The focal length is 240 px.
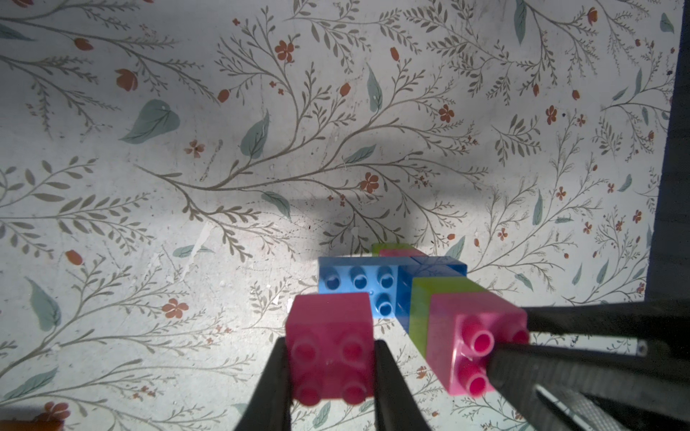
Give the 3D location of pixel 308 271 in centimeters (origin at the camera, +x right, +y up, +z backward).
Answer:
(-2.9, -4.1, -19.0)

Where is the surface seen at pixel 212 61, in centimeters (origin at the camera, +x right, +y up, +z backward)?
(-8.5, 9.3, -15.6)

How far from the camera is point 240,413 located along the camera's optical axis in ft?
0.61

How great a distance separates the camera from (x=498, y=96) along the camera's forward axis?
227 millimetres

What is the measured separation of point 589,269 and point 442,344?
1.067 ft

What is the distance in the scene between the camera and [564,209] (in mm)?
270

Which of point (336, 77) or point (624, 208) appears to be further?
point (624, 208)

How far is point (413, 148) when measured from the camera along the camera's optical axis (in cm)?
20.6

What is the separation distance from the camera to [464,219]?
23.0 centimetres

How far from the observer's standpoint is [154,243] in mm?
157

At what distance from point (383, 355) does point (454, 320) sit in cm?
3.1

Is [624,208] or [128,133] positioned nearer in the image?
[128,133]

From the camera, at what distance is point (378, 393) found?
6.8cm

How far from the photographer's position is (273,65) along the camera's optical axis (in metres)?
0.17

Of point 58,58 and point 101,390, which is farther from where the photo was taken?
point 101,390

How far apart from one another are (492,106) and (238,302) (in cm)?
27.0

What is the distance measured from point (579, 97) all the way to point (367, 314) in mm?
333

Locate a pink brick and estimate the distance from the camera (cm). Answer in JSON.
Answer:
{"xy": [331, 347], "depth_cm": 8.3}
